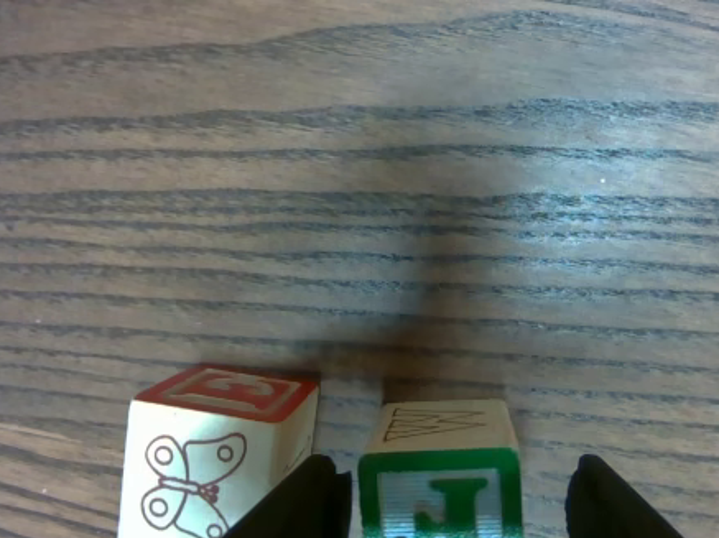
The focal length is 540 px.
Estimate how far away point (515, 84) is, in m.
0.120
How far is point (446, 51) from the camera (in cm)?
12.0
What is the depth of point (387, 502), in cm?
9.8
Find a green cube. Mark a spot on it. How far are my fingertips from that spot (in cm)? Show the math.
Where the fingertips would meet: pixel (435, 486), depth ≈ 9.5 cm
Green cube: pixel (441, 502), depth ≈ 9.8 cm
Ahead = object depth − fingertip depth = 9.8 − 9.5 = 0.3 cm
Right of the fingertips ≈ 0.1 cm
Down from the fingertips ≈ 0.4 cm
Straight-line distance = √(ahead² + right² + down²) = √(0.3² + 0.1² + 0.4²) = 0.5 cm
